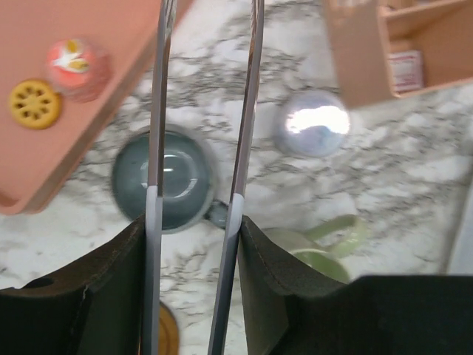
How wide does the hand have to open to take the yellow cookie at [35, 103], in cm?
Roughly 4.6 cm

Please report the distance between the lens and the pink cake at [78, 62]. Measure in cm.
Roughly 26.7 cm

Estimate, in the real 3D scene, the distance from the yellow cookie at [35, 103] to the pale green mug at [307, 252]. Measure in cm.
Roughly 27.2 cm

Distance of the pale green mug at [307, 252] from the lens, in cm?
Roughly 26.0 cm

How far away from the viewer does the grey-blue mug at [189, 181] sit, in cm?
Roughly 25.4 cm

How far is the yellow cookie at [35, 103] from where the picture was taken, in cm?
Roughly 28.9 cm

